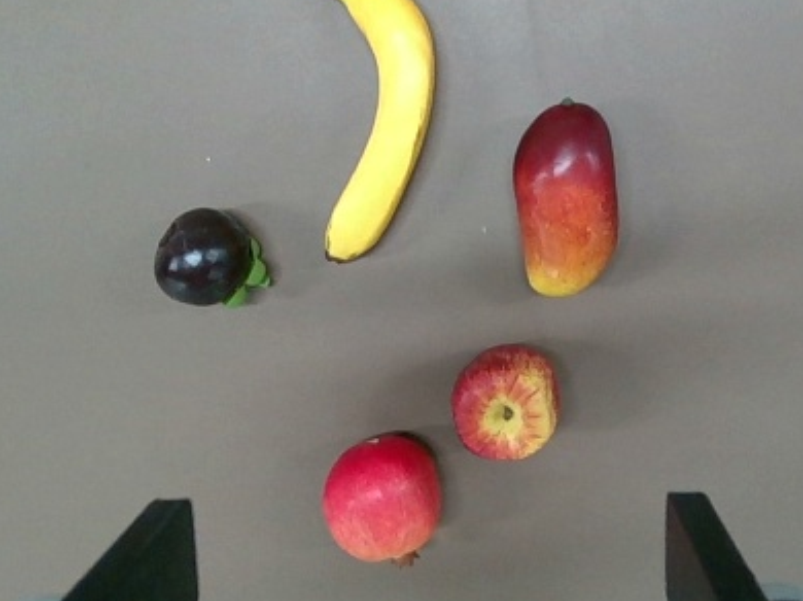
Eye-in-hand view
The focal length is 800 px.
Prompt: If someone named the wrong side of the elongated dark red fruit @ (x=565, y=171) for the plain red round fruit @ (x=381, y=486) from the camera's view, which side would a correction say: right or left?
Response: left

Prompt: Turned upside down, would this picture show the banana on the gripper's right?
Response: yes

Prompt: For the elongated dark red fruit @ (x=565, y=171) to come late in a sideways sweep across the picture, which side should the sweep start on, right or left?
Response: left

